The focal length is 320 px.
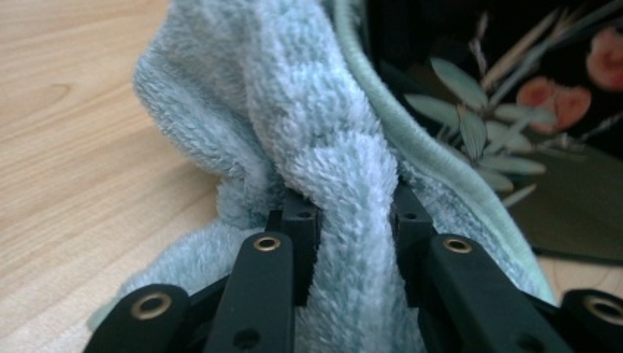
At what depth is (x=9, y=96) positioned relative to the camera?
148mm

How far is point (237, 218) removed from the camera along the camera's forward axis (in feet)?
0.339

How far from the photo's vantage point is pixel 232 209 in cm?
10.3

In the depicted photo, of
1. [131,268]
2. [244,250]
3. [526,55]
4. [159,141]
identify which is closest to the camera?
[244,250]

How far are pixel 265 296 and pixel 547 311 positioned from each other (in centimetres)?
5.4

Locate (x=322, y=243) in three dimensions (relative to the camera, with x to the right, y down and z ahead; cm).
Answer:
(0.3, 1.6, 7.9)

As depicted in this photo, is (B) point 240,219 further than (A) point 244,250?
Yes

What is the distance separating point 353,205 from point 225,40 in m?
0.055

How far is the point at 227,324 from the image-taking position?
0.164ft

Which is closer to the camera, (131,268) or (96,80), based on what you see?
(131,268)

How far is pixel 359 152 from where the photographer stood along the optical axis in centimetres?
8.1

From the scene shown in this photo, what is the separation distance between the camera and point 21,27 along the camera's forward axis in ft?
0.588

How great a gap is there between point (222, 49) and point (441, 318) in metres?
0.085

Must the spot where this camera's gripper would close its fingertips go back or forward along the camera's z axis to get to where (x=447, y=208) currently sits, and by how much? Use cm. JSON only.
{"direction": "back", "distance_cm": 2.3}

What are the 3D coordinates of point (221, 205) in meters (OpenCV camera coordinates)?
(-0.030, 0.009, 0.106)

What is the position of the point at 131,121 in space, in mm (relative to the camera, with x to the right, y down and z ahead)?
(-86, -26, 151)

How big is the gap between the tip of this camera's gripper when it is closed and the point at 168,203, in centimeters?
6.9

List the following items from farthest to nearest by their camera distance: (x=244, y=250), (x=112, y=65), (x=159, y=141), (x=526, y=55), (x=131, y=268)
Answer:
(x=112, y=65) > (x=159, y=141) > (x=131, y=268) > (x=526, y=55) > (x=244, y=250)

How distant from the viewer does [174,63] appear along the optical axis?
0.093 metres

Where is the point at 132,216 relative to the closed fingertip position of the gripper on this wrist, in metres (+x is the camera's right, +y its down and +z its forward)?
(-0.078, 0.008, 0.009)

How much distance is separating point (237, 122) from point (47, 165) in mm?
91

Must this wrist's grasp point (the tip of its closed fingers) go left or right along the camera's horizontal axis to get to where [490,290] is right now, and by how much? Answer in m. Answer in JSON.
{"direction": "right", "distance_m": 0.022}

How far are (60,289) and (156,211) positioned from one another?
38 millimetres

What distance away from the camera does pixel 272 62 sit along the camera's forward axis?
0.264ft

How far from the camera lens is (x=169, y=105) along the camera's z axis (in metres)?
0.096

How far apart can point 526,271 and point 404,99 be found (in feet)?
0.191
